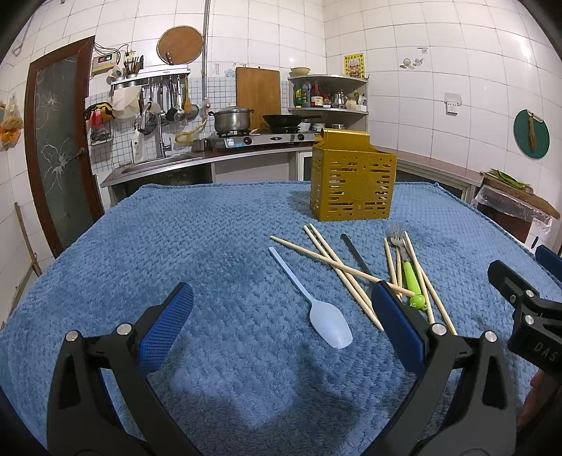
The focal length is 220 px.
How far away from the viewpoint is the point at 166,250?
0.301m

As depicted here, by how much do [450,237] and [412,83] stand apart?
1701 mm

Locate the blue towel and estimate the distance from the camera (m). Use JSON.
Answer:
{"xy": [176, 253], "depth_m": 0.298}

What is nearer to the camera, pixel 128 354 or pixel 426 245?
pixel 128 354

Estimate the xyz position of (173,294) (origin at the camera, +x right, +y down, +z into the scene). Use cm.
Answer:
(-5.2, 3.4, 9.2)

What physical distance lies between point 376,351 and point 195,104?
5.731 ft

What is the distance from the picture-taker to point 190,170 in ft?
3.712

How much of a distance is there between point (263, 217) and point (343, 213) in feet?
0.489

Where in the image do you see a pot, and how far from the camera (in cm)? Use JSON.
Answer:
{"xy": [232, 119], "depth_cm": 124.8}

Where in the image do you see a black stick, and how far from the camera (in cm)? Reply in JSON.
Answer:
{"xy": [355, 254], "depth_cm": 29.3}

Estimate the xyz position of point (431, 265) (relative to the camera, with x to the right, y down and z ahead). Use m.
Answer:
(0.224, 0.062, 0.262)

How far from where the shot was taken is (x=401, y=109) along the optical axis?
145.9cm

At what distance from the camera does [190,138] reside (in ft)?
4.713

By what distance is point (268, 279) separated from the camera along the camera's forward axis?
0.254m

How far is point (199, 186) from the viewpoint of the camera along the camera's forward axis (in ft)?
1.950

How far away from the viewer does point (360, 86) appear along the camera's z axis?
1.675 metres

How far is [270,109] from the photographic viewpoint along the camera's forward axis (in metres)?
1.744

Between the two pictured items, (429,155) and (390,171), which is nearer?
(390,171)

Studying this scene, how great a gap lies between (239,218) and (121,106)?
4.292ft

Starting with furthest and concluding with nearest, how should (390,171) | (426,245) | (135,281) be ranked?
(390,171) → (426,245) → (135,281)

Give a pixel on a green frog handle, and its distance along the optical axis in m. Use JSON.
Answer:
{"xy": [409, 275], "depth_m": 0.233}

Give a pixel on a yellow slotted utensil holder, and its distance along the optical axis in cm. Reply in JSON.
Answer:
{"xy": [352, 184], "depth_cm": 36.7}

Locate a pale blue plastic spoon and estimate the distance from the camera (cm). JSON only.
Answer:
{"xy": [318, 310], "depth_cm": 19.7}
